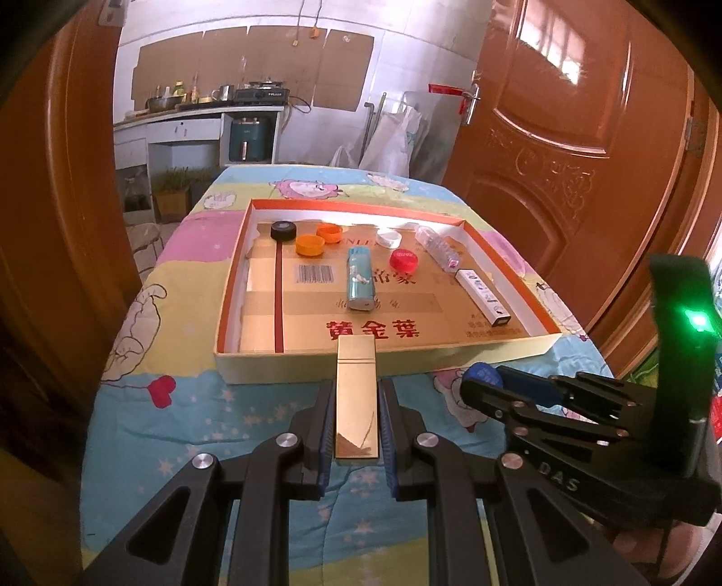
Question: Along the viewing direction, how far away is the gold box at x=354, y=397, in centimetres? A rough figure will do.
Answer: 11 cm

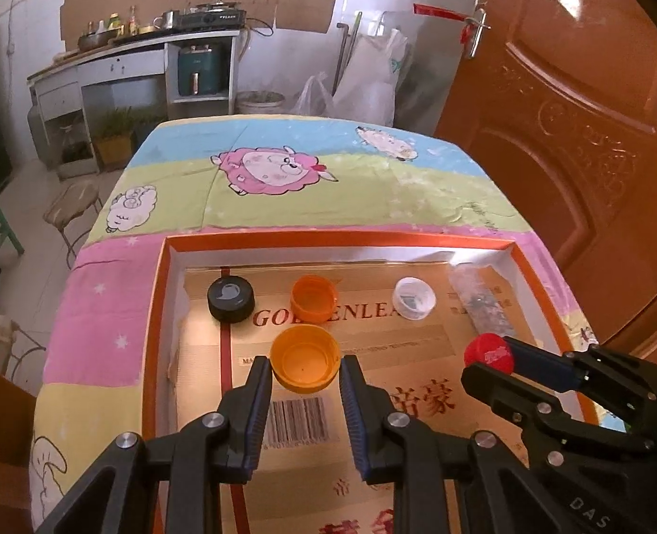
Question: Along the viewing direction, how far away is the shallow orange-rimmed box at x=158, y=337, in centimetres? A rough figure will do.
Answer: 13 cm

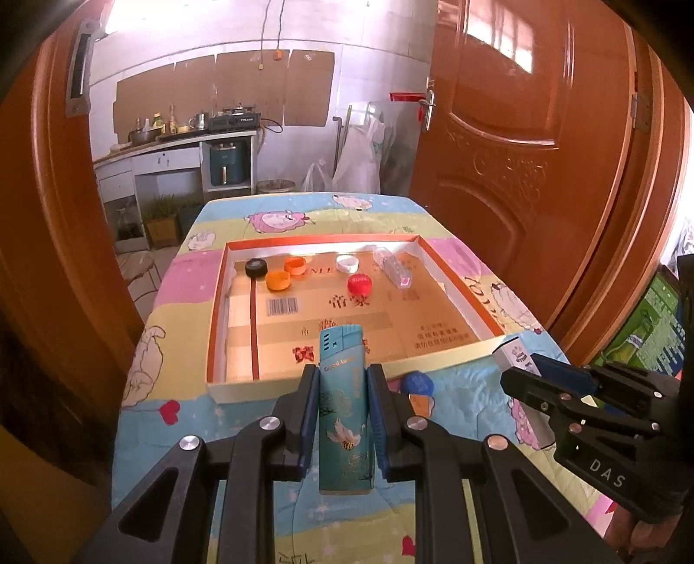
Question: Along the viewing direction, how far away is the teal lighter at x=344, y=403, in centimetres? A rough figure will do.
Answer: 11 cm

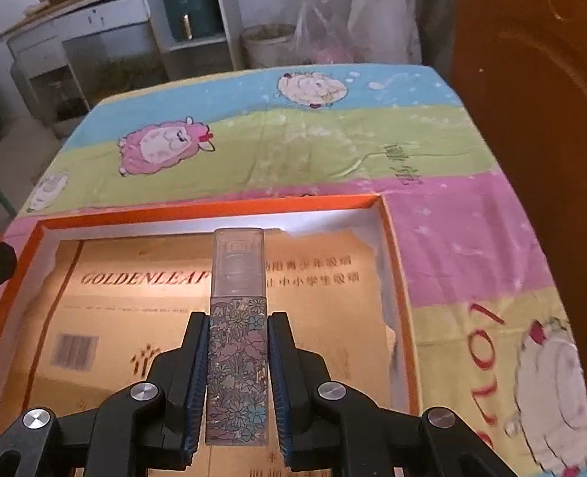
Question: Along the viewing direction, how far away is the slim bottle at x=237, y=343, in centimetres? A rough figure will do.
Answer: 11 cm

